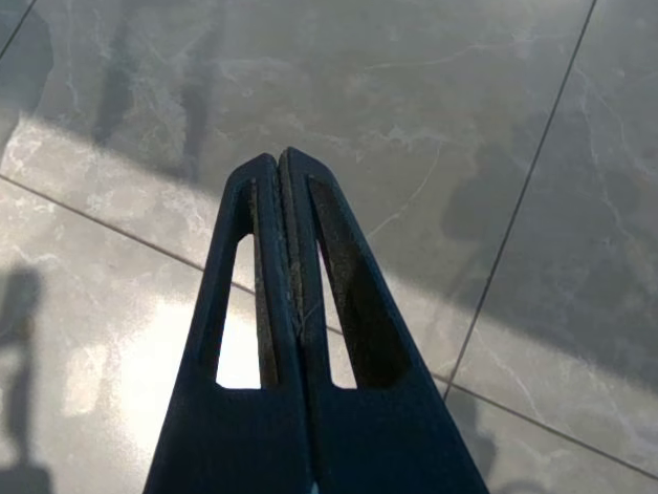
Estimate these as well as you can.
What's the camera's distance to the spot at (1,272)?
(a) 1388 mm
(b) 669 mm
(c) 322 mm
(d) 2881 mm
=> b
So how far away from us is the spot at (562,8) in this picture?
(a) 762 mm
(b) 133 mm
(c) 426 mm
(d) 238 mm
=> a
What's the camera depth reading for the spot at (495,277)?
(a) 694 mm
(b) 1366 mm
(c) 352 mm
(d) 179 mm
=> a
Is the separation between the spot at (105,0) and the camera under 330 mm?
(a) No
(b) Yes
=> a
